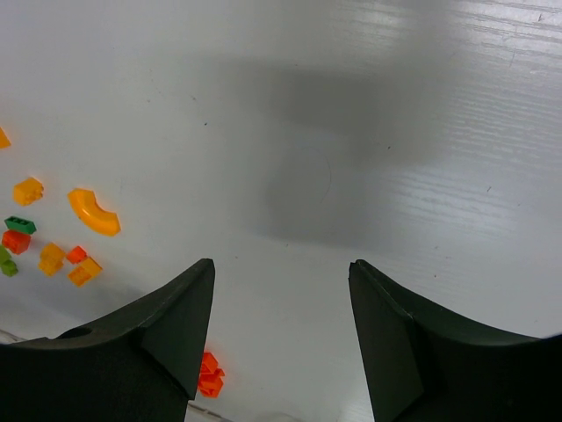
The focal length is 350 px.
* **lateral correction for the small orange lego brick at column 28, row 191:** left 19.4 cm
* **the curved orange lego observed depth:** 25.8 cm
* **the small orange lego brick at column 28, row 191 forward offset from the jaw tips along the tool axis:** 10.5 cm
* **required lateral move for the curved orange lego:** left
